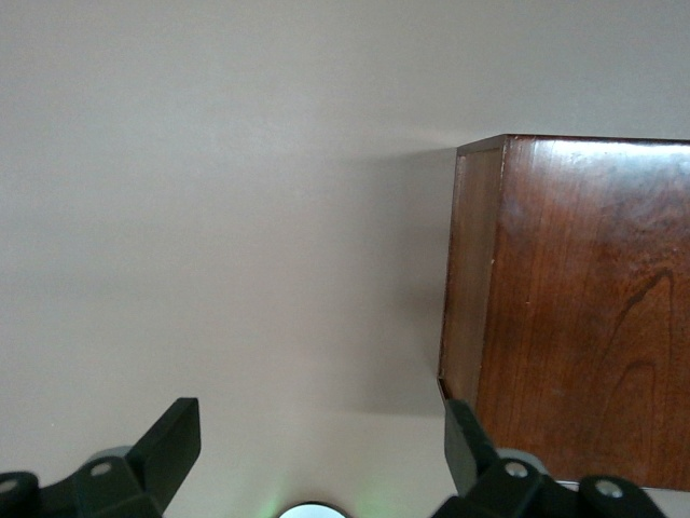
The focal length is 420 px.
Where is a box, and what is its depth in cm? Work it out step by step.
Position in the image: (582, 324)
Edge pixels: (563, 137), (563, 477)
Size in pixels = 477 - 137 = 340 px
Physical size ~ 33.9 cm
Depth = focal length * physical size / size in pixels = 420 * 33.9 / 340 = 41.9 cm
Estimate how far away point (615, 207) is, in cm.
37.1
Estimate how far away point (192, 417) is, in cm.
14.4
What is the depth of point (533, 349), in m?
0.402
